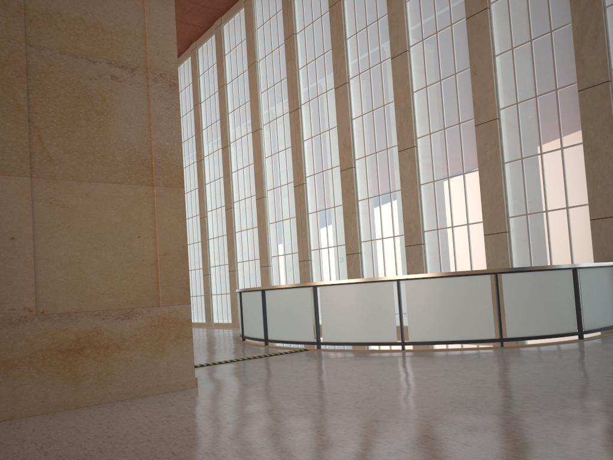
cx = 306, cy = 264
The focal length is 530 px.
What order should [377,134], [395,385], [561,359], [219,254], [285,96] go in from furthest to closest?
[219,254]
[285,96]
[377,134]
[561,359]
[395,385]

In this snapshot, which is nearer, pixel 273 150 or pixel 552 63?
pixel 552 63

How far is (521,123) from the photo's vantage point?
15784 mm

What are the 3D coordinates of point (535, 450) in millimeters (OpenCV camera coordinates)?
(2033, 1650, 4703)

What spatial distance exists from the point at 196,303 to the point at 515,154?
22.9 meters

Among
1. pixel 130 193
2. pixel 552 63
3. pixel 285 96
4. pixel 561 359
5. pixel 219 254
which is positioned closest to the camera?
pixel 130 193

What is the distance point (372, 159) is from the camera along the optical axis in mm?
20791

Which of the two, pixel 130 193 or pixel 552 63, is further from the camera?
pixel 552 63

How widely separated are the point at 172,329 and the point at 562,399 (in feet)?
19.8

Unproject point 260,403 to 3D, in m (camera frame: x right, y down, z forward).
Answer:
(-0.65, 1.97, 7.53)

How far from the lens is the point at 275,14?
2588cm

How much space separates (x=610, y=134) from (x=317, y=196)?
40.5ft

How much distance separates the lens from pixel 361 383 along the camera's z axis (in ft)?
28.2

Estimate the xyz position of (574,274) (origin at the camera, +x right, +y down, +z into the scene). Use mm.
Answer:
(6222, 229, 12303)

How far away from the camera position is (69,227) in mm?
8250

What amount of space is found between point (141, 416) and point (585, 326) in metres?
10.1

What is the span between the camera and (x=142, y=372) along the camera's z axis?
8.72m

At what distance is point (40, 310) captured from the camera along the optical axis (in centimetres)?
791

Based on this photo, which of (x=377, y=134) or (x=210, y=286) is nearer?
(x=377, y=134)

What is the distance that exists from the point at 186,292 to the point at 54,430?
3.26 meters

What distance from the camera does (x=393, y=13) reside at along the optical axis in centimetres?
1957

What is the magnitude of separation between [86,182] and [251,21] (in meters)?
22.1

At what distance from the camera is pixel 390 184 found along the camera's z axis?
20.0m
